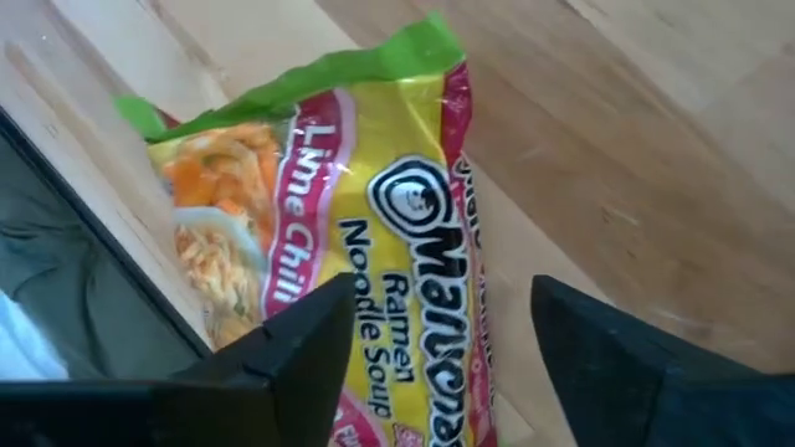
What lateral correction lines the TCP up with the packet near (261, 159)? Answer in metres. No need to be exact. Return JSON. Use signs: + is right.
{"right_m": -0.05}
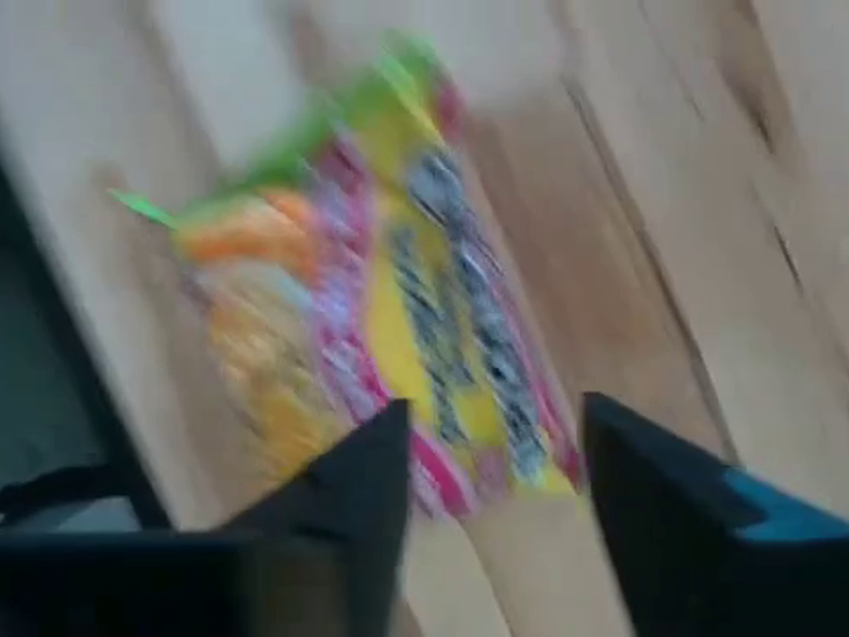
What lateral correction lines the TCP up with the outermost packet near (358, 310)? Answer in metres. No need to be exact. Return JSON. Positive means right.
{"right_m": -0.04}
